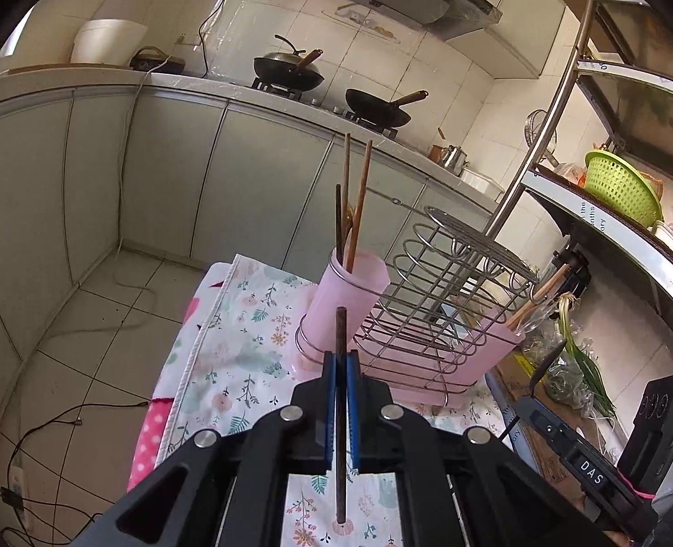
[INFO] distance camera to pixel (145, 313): 817 mm
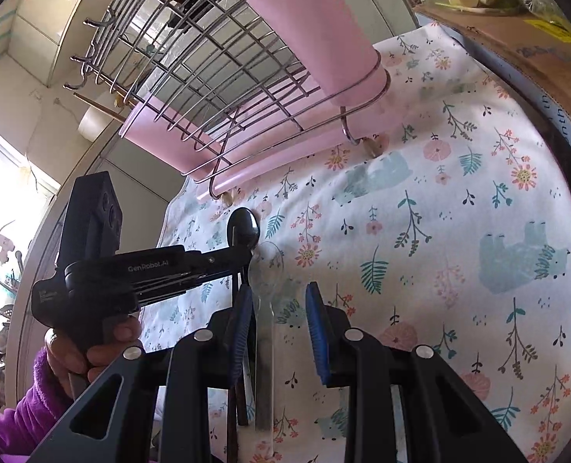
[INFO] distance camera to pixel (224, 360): 71 mm
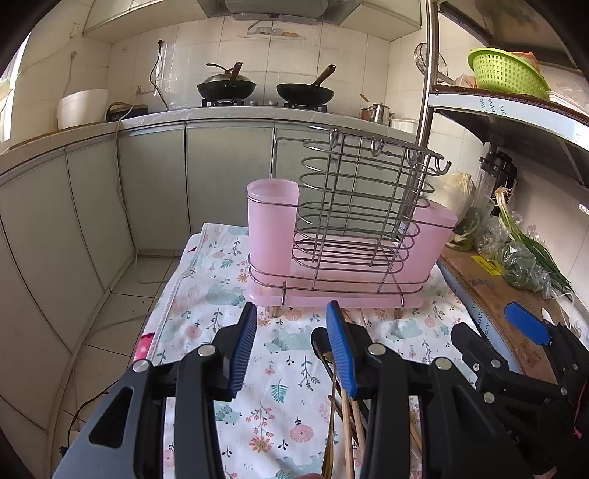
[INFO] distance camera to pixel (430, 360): 245 mm
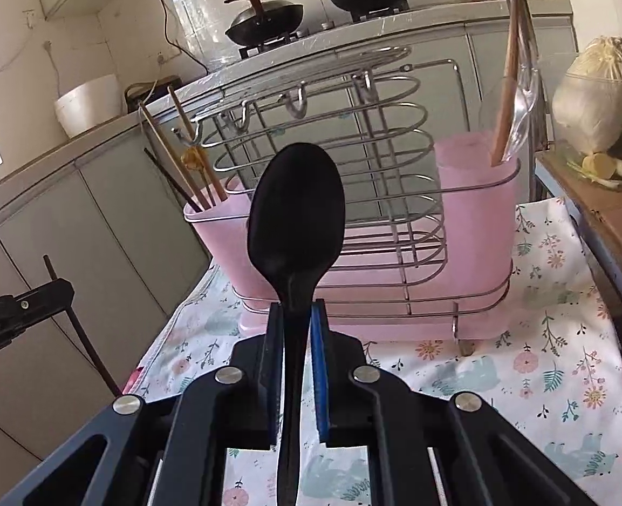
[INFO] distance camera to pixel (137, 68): 1511 mm
